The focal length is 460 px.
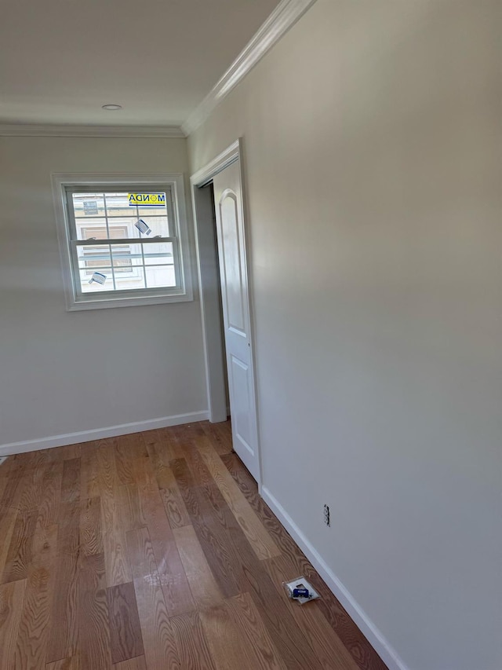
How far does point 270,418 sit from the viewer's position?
2.72 meters

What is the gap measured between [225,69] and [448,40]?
5.68 ft

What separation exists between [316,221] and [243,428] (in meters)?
1.85

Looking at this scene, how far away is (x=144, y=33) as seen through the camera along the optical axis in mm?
2105

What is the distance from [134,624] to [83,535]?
81cm

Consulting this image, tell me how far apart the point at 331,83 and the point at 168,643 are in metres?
2.31

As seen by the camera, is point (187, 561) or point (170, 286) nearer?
point (187, 561)

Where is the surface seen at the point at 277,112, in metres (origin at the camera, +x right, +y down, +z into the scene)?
(0.12, -1.05, 2.17)

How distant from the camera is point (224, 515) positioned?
2.77 metres

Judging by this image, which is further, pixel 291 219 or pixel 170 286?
pixel 170 286

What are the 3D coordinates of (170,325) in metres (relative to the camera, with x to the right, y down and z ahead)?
(-0.72, -0.08, 4.10)

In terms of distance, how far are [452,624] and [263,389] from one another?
1598 mm

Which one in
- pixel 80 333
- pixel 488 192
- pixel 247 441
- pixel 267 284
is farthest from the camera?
pixel 80 333

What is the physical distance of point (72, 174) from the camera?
366 cm

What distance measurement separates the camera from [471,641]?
130 centimetres

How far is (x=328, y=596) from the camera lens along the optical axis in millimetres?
2074

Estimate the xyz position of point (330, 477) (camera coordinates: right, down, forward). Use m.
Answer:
(0.36, 0.64, 2.05)

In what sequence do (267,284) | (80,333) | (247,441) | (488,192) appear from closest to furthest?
(488,192) < (267,284) < (247,441) < (80,333)

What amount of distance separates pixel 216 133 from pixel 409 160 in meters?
2.07

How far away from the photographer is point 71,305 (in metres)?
3.77

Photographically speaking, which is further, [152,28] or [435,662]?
[152,28]

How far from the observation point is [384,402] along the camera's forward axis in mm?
1583

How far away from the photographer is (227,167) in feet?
9.71
